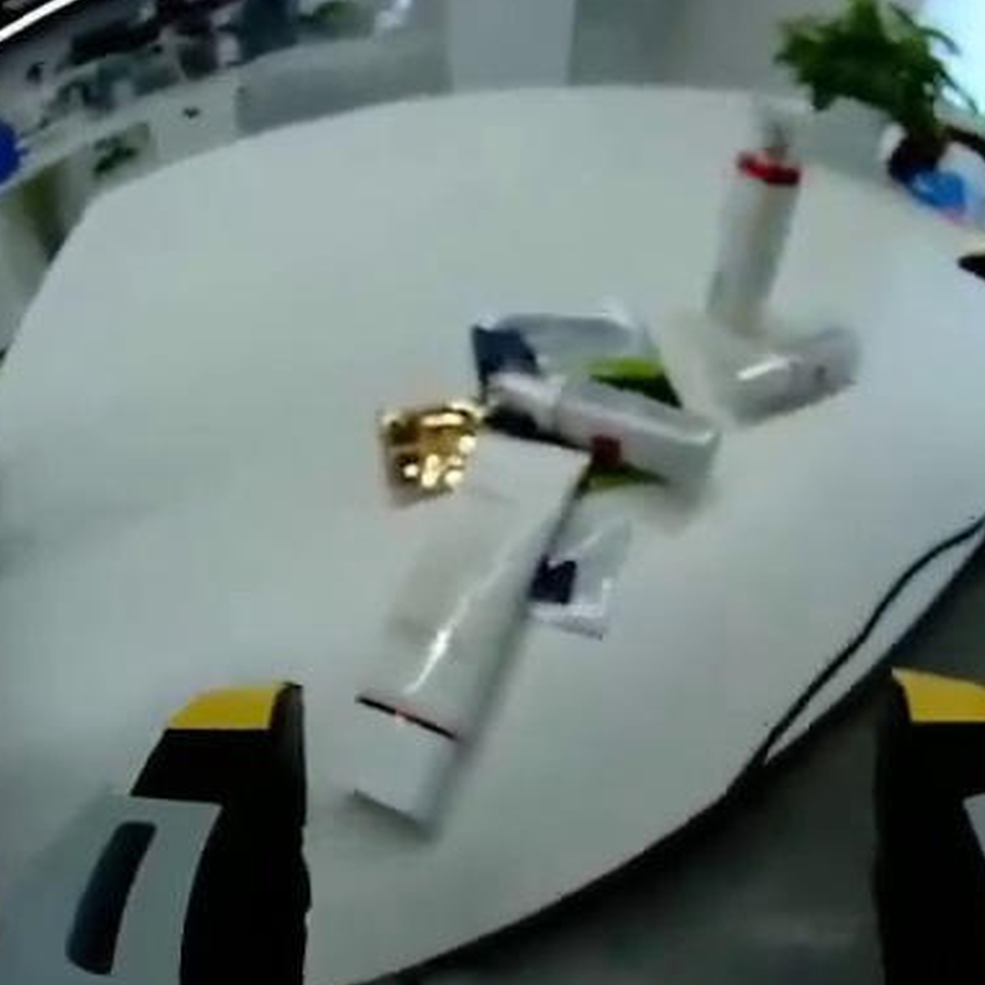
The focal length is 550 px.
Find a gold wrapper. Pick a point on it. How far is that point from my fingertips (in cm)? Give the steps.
Where the fingertips would meet: at (560, 663), depth ≈ 12.4 cm
Gold wrapper: at (430, 438), depth ≈ 29.7 cm
Forward = object depth - fingertip depth = 29.7 - 12.4 = 17.3 cm
Right of the fingertips ≈ -7.5 cm
Down from the fingertips ≈ -5.8 cm
Distance = √(forward² + right² + down²) = √(17.3² + (-7.5)² + (-5.8)²) = 19.7 cm
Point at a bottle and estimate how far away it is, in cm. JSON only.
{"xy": [758, 215], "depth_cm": 32.0}
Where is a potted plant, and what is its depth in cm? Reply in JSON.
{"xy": [867, 63], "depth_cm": 65.9}
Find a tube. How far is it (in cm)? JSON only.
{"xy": [458, 606], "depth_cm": 20.6}
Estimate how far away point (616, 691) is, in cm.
21.2
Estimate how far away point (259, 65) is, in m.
0.847
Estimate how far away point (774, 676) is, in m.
0.217
